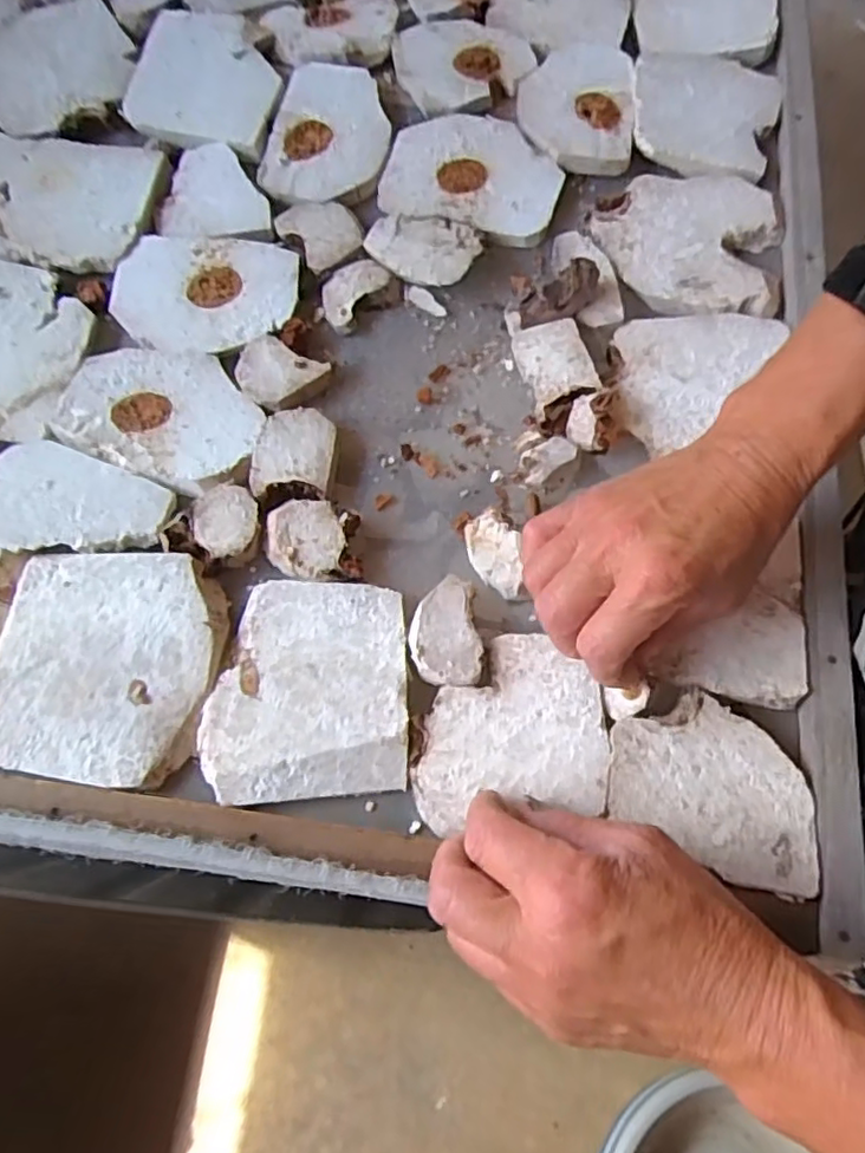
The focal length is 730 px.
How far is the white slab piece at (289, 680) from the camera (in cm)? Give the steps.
Edge pixels: (300, 580), (300, 801)
Actual span ≈ 10.5 cm
Span in the image = 801 - 580 = 221 px
Distance = focal length · actual span / span in the image = 730 · 10.5 / 221 = 34.7 cm
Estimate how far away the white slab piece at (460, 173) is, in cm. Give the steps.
Edge pixels: (390, 152), (560, 197)
Actual span ≈ 11.2 cm
Span in the image = √((560 - 390)² + (197 - 152)²) = 176 px
Distance = focal length · actual span / span in the image = 730 · 11.2 / 176 = 46.5 cm
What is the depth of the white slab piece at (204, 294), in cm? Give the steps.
Edge pixels: (110, 290), (298, 300)
Actual span ≈ 11.3 cm
Span in the image = √((298 - 110)² + (300 - 290)²) = 188 px
Distance = focal length · actual span / span in the image = 730 · 11.3 / 188 = 43.9 cm
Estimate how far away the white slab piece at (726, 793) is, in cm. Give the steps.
Edge pixels: (610, 734), (818, 852)
Actual span ≈ 10.8 cm
Span in the image = √((818 - 610)² + (852 - 734)²) = 239 px
Distance = focal length · actual span / span in the image = 730 · 10.8 / 239 = 33.0 cm
